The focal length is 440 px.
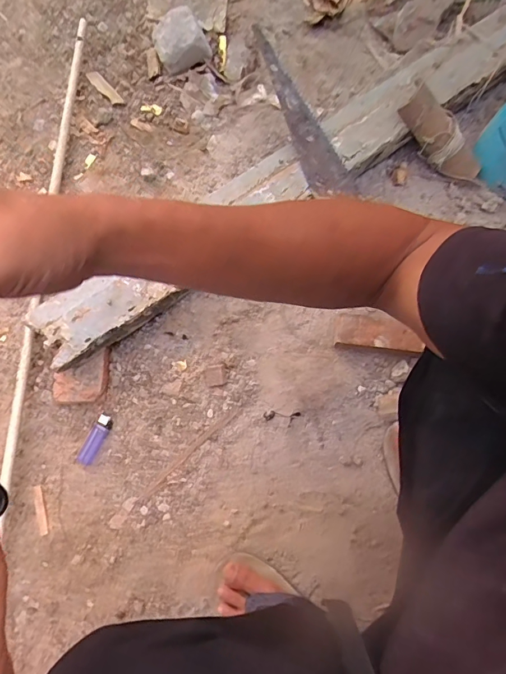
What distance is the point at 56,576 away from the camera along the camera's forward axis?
0.660 metres

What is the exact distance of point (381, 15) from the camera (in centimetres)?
90.8

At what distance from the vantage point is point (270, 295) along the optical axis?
1.117 ft

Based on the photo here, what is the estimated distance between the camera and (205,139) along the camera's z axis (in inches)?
34.14

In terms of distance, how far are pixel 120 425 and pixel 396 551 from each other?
1.543ft

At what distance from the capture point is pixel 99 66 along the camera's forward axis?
3.083 feet

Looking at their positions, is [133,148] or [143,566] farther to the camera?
[133,148]

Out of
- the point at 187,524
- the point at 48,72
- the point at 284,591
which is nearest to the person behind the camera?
the point at 284,591

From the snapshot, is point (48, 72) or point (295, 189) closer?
point (295, 189)

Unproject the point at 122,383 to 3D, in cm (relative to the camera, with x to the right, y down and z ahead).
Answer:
(-21.8, 7.7, 72.7)

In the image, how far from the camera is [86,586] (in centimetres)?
65.7

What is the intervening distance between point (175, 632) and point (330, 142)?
2.317 feet

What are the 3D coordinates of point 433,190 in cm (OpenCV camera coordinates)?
(32.6, -26.5, 78.9)

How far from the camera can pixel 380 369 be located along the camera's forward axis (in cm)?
70.9

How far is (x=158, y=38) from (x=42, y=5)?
32.5cm

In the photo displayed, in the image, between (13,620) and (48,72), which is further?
(48,72)

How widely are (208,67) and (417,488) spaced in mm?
894

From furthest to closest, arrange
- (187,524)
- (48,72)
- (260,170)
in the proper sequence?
1. (48,72)
2. (260,170)
3. (187,524)

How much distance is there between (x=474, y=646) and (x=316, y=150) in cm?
67.2

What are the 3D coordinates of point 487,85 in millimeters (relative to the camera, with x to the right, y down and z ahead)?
(413, -443, 770)

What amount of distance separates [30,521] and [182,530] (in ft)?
0.783

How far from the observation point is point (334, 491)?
679mm

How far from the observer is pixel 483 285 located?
0.265 metres
